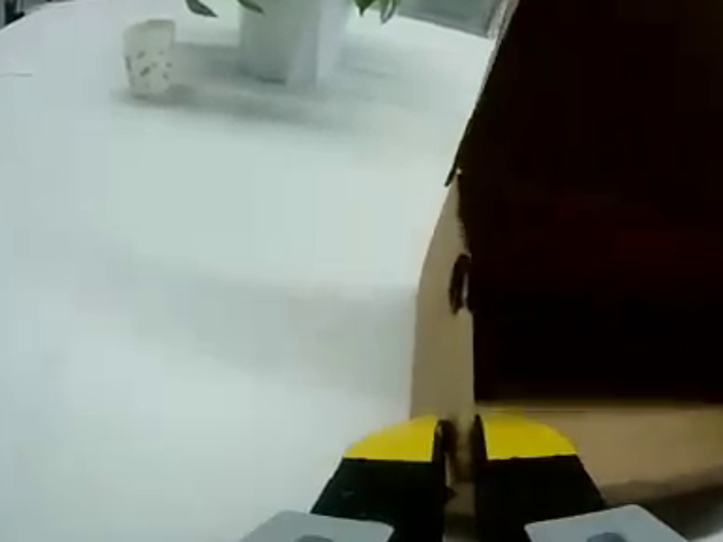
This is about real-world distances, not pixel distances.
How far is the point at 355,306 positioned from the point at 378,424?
3.00 inches

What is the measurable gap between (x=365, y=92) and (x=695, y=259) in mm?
408

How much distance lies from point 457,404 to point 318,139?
310mm

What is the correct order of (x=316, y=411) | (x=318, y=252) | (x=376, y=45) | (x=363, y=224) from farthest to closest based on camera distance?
1. (x=376, y=45)
2. (x=363, y=224)
3. (x=318, y=252)
4. (x=316, y=411)

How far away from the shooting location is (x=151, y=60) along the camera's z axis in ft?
1.190

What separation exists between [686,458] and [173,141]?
1.596 ft

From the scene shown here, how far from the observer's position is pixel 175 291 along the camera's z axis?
0.231 meters

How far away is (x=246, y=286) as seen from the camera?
0.795 feet

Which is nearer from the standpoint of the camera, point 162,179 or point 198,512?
point 198,512

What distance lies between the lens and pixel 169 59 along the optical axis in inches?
15.06

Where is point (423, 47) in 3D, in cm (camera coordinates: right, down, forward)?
(10.0, -42.1, 66.4)

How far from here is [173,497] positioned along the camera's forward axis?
15.2cm

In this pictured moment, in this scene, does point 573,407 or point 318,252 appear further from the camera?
point 318,252

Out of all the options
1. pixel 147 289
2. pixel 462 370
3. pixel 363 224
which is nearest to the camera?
pixel 462 370

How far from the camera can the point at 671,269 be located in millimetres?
191

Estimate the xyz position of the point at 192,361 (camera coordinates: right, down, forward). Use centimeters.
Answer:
(-9.5, 4.9, 20.3)

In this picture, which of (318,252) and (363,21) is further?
(363,21)

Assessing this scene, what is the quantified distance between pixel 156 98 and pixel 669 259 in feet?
1.695

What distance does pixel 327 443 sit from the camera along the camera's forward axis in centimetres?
18.4

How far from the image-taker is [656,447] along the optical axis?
0.178 metres

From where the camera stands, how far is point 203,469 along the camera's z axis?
16.5cm

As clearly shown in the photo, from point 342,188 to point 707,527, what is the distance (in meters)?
0.373

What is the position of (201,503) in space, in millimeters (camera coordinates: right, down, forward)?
(-81, 107, 154)
